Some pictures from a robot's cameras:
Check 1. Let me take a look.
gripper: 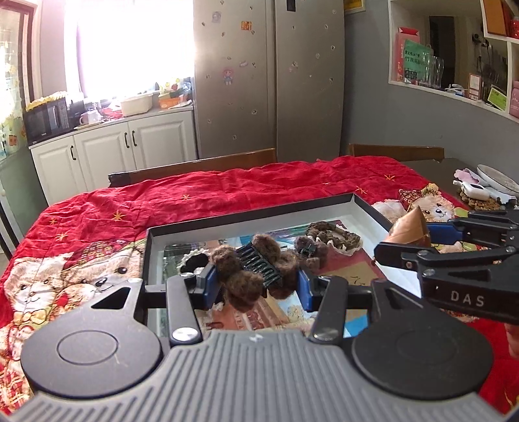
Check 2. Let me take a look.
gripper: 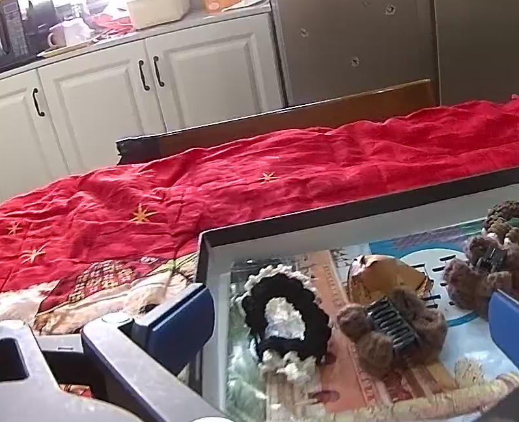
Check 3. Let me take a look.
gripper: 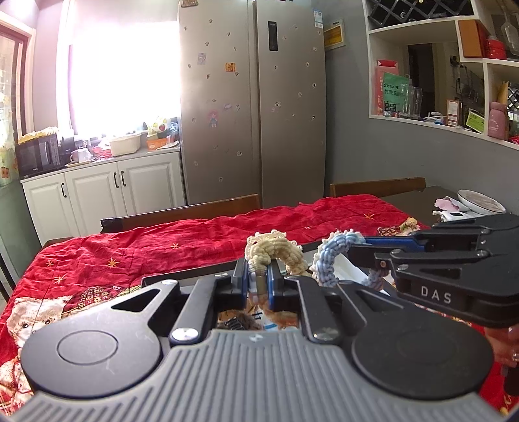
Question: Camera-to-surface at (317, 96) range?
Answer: 1.387 metres

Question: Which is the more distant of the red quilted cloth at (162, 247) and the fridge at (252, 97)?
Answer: the fridge

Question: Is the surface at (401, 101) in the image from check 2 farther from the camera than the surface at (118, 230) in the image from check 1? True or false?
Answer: true

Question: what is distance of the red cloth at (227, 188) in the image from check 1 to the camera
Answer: 0.464 metres

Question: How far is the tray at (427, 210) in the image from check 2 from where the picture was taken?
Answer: 0.354 metres

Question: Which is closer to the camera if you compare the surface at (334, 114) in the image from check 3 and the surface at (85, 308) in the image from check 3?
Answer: the surface at (85, 308) in the image from check 3

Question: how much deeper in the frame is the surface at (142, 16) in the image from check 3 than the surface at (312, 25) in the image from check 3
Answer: 0.235 metres

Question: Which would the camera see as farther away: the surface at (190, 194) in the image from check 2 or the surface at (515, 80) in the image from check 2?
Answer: the surface at (515, 80) in the image from check 2

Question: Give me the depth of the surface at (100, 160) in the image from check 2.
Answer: 1.829 metres

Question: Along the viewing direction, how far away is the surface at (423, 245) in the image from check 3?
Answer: 0.148 metres

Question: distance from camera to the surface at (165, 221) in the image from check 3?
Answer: 0.620 metres

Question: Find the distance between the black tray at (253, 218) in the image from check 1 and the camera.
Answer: 0.334 metres

